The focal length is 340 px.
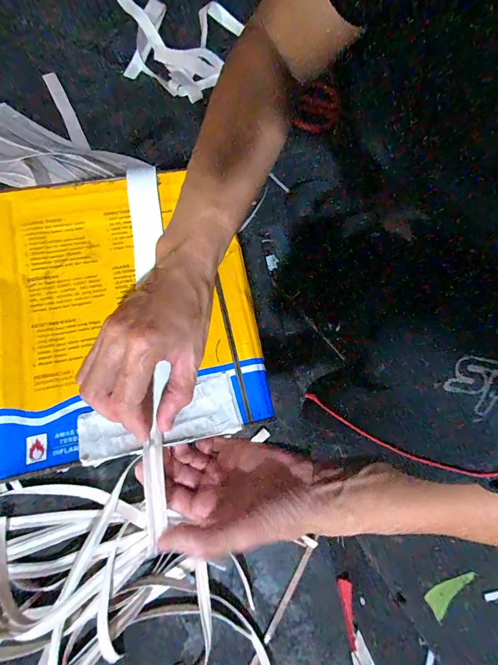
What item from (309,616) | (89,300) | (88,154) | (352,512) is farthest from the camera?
(88,154)

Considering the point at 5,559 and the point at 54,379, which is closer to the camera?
the point at 54,379

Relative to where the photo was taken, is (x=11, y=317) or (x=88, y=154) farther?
(x=88, y=154)

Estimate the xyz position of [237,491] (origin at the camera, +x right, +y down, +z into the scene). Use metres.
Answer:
(-0.011, 0.130, 0.287)

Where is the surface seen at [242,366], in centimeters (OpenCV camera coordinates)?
(-0.6, 2.9, 30.0)

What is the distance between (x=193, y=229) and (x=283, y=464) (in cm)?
21.0

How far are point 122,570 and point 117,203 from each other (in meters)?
0.41

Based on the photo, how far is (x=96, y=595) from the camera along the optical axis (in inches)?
15.70

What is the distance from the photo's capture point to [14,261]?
297 millimetres

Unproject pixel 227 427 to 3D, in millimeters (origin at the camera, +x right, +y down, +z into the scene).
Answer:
(-18, 76, 280)

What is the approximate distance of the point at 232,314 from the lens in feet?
1.04

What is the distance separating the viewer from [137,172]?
1.071 feet

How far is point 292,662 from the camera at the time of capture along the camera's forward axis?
1.461ft

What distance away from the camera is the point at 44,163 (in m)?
0.54

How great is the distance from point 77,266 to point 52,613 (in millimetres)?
381

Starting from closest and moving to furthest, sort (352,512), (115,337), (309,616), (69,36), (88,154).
(115,337) < (352,512) < (309,616) < (88,154) < (69,36)

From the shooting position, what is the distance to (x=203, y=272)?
0.28 m

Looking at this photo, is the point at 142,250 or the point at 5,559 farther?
the point at 5,559

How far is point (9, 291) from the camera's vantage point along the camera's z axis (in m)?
0.29

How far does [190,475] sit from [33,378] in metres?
0.16

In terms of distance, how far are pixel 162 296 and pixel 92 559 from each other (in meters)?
0.35

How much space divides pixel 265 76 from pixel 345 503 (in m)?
0.35

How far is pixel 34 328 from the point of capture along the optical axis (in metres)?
0.29
